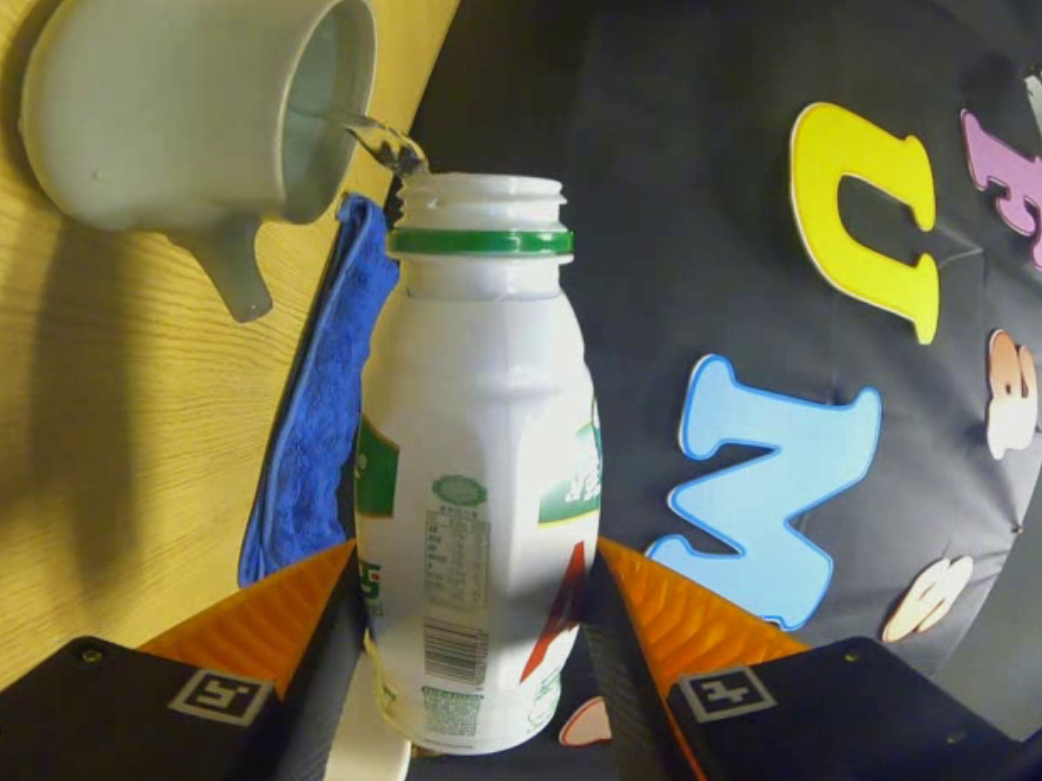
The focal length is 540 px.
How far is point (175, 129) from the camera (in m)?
0.075
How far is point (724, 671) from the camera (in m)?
0.064
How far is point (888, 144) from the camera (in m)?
0.536
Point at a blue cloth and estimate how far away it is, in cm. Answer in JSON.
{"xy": [335, 323], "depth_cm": 32.2}
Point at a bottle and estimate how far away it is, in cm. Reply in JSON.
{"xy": [477, 445], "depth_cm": 9.0}
